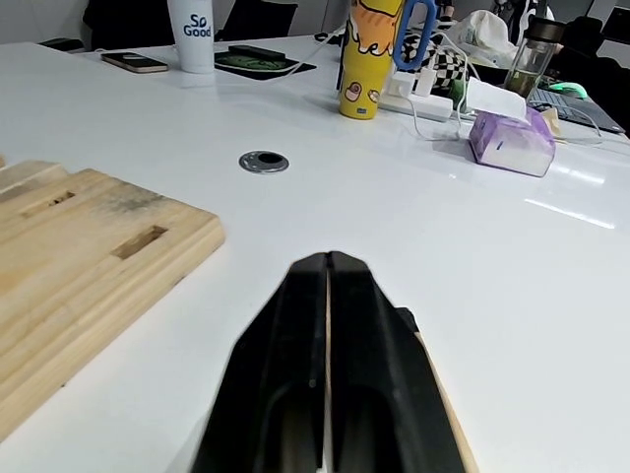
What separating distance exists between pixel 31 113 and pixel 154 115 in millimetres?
144

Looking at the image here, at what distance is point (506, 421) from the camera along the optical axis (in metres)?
0.160

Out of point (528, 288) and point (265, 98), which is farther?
point (265, 98)

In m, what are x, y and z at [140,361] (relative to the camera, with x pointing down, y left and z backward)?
(0.059, 0.096, -0.159)

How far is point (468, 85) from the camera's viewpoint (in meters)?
0.457

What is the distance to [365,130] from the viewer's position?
50.1cm

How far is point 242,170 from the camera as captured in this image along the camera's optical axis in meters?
0.336

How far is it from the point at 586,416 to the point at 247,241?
0.803 feet

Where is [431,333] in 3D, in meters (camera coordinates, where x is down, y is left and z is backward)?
(0.055, -0.073, -0.198)

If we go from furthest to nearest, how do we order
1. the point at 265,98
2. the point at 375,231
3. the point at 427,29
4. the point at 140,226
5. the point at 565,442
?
the point at 265,98, the point at 427,29, the point at 375,231, the point at 140,226, the point at 565,442

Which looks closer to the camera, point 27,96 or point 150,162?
point 150,162

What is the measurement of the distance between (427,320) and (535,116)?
1.354 feet

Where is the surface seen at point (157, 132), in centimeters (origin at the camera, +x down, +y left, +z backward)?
(-15.0, 20.7, -38.2)

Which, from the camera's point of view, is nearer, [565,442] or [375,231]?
[565,442]

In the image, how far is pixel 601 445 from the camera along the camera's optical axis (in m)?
0.155

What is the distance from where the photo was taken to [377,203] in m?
0.320

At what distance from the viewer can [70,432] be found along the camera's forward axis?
0.431 feet

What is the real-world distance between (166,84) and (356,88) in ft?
1.129

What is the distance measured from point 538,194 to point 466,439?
1.181 feet

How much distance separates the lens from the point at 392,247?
0.263 meters

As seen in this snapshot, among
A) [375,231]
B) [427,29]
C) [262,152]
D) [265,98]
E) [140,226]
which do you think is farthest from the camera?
[265,98]

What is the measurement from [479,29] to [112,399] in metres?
1.676

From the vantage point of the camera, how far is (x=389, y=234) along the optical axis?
279mm
